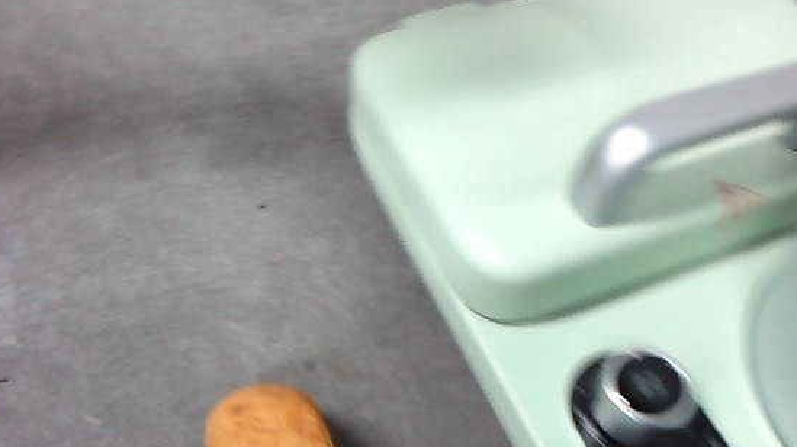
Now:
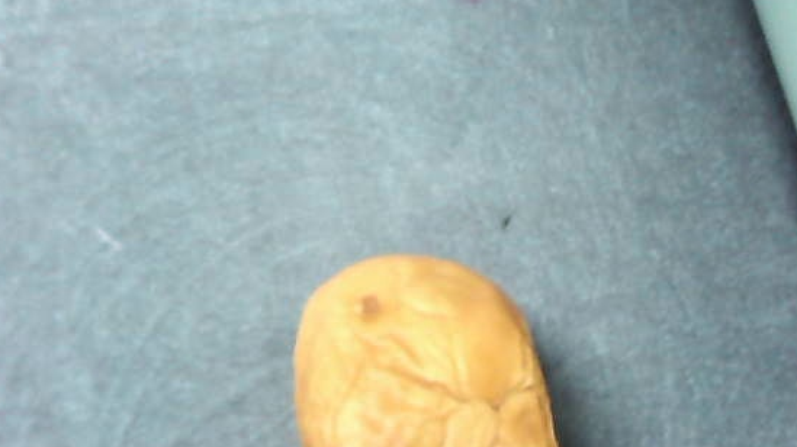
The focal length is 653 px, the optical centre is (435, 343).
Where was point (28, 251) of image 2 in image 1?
[46, 436]
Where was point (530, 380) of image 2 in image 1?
[313, 419]
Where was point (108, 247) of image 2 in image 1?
[92, 424]
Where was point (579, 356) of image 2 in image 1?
[358, 424]
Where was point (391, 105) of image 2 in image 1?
[240, 321]
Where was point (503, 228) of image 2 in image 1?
[309, 370]
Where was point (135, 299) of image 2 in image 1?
out of view
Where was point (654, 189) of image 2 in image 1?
[384, 336]
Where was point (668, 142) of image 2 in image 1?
[388, 312]
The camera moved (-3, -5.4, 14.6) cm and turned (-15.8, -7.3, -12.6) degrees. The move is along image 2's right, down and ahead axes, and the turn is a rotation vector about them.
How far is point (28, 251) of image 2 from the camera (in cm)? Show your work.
In image 1: (46, 436)
Lens distortion: small
With the camera's turn undone = (46, 436) rotated by (15.8, 7.3, 12.6) degrees = (155, 181)
Disparity in x = 155 - 28 = 127 px
Pixels from centre = 155 - 435 = -280 px
Depth = (focal length * move right - pixels from centre * move ahead) / disparity = (653 * (-3) - (-280) * 14.6) / 127 = (-1959 - (-4088)) / 127 = 2129 / 127 = 16.8 cm
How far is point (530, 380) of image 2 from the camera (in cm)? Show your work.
In image 1: (313, 419)
Lens distortion: small
With the camera's turn undone = (313, 419) rotated by (15.8, 7.3, 12.6) degrees = (403, 220)
Disparity in y = 220 - 380 = -160 px
Pixels from centre = 220 - 343 = -123 px
Depth = (focal length * move down - pixels from centre * move ahead) / disparity = (653 * (-5.4) - (-123) * 14.6) / (-160) = (-3526.2 - (-1795.8)) / (-160) = -1730.4 / (-160) = 10.8 cm
